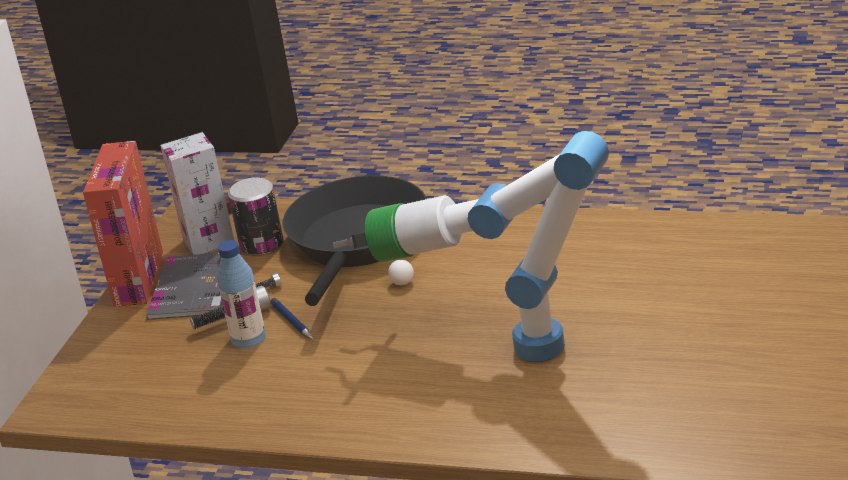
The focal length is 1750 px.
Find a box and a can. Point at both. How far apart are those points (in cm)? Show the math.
Box: pixel (197, 193), depth: about 283.7 cm
Can: pixel (255, 216), depth: about 282.0 cm
Offset across the image: about 10.3 cm
Depth offset = 283.7 - 282.0 = 1.7 cm
Distance = sqrt(offset across the image^2 + depth offset^2) = sqrt(10.3^2 + 1.7^2) = 10.4 cm
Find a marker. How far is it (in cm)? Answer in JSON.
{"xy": [290, 317], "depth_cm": 267.1}
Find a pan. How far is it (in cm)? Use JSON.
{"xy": [341, 220], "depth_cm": 291.7}
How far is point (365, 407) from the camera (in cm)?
246.8
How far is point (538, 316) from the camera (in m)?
2.479
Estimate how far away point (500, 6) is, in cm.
561.9
